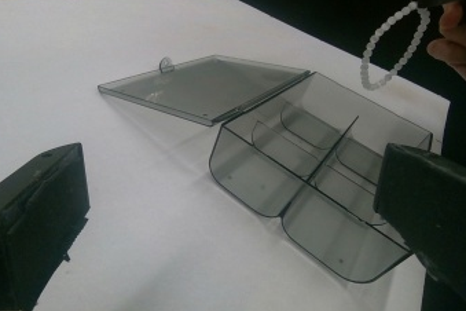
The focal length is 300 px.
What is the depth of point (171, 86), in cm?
30.2
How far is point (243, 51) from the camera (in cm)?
43.8
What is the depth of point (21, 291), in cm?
6.2
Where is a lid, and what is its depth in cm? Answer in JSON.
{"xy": [206, 90], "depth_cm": 31.6}
